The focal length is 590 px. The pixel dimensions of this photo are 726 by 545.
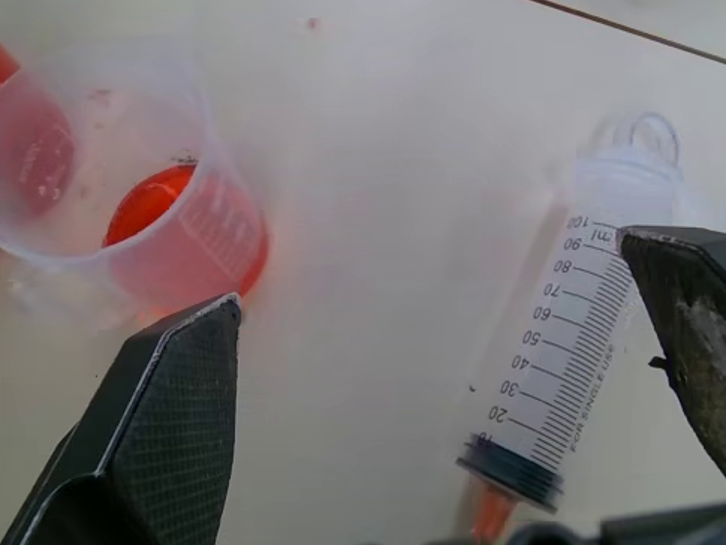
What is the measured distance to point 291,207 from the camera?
0.243 meters

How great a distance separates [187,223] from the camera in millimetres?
186

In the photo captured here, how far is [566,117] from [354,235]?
10.9 centimetres

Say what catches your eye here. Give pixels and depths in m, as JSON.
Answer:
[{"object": "syringe barrel", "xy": [562, 346], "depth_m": 0.209}]

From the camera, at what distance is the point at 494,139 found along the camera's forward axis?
0.252 m

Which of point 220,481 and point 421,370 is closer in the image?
point 220,481

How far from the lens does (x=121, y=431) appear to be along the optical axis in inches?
2.53

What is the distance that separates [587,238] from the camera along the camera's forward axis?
0.751 ft

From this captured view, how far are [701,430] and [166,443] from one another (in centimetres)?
7.0

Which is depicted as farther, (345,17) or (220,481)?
(345,17)

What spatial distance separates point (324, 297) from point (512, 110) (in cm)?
11.8

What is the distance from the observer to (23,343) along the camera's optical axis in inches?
9.02

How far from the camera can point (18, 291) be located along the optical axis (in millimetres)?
236

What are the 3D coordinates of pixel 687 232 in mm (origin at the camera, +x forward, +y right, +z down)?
(84, 47, -6)

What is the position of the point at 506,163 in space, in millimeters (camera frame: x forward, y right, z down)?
(247, 61, -46)

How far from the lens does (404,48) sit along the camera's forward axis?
26.9 centimetres

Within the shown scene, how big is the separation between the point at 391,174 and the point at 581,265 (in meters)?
0.085
